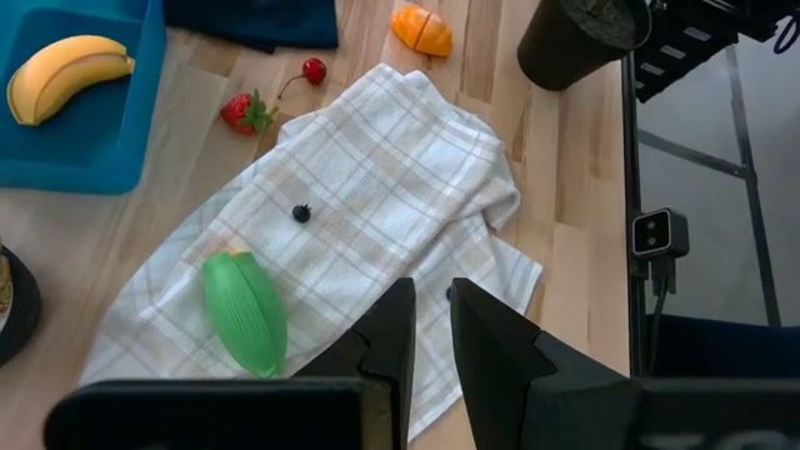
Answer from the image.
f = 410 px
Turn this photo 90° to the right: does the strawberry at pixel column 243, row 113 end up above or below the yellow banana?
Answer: Below
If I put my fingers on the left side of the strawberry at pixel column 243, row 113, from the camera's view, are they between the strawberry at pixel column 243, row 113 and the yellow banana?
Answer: Yes
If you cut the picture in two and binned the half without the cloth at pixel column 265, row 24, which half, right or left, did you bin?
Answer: Right
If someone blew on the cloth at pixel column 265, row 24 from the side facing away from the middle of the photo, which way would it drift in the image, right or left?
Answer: Right
